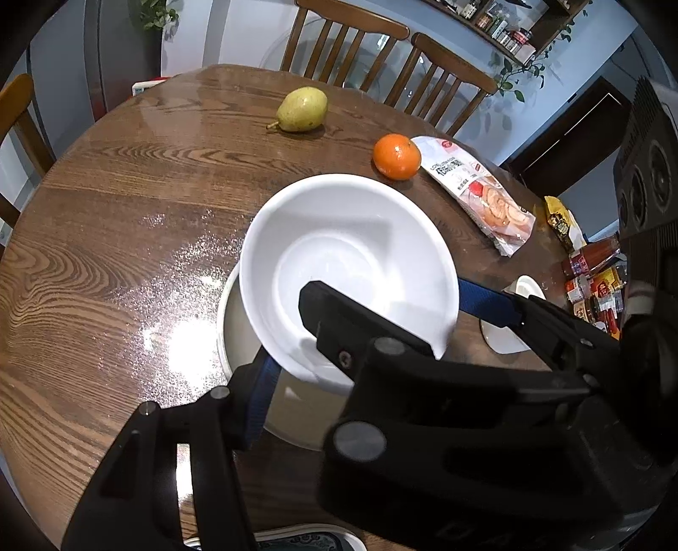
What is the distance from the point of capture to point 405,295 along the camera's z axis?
0.166 m

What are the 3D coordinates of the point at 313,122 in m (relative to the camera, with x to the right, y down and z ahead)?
(-0.030, -0.177, 0.259)

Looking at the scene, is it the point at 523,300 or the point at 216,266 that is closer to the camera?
the point at 523,300

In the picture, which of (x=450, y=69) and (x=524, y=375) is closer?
(x=524, y=375)

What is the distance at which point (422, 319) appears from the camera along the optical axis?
0.497 ft

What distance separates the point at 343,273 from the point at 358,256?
16 mm

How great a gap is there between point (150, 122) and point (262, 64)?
1.062 meters

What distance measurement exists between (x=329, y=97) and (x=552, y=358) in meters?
0.433

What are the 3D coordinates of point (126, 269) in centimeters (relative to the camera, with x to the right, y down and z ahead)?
(-17.0, -0.6, 15.4)

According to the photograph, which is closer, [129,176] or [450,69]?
[129,176]

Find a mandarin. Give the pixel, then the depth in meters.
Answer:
[396,156], 0.267 meters

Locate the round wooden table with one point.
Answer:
(106, 204)

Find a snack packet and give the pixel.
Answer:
[479, 191]

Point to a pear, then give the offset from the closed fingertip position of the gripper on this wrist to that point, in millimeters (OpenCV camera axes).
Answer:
(302, 109), offset (-41, -219, 111)

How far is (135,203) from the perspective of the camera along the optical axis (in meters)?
0.175

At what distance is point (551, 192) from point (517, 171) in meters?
0.719

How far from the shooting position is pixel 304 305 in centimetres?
9.0

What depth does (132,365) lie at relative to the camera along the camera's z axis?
13.3cm

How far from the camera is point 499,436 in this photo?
0.032 metres

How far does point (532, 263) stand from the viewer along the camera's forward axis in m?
0.378

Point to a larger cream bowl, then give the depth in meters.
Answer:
(242,335), 0.134 meters

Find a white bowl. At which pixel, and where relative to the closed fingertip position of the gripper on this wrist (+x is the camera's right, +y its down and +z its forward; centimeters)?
[339, 254], offset (0.0, -4.9, 3.6)

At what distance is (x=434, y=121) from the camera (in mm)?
975
